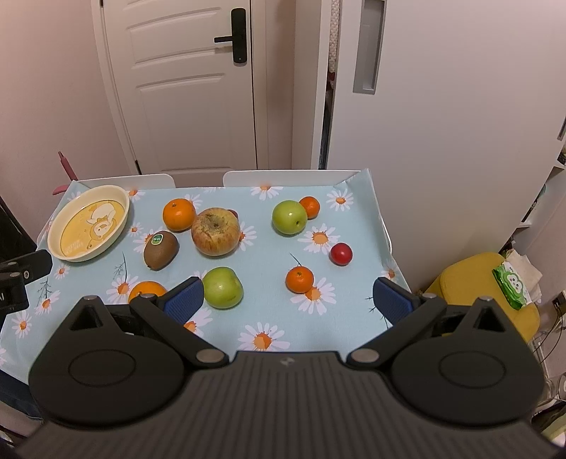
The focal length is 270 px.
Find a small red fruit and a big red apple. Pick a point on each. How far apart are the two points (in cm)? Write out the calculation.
Small red fruit: pixel (341, 254), depth ≈ 37.9 cm
Big red apple: pixel (216, 231), depth ≈ 36.4 cm
Difference across the image ≈ 18.2 cm
Depth difference = 37.9 - 36.4 = 1.5 cm
Total distance = √(difference across the image² + depth difference²) = √(18.2² + 1.5²) = 18.3 cm
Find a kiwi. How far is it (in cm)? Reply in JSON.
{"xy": [160, 250], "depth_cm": 36.4}
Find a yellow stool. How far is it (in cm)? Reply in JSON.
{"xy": [484, 282], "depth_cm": 69.5}
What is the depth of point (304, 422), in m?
0.037
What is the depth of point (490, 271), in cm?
72.6
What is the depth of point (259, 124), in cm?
133.0
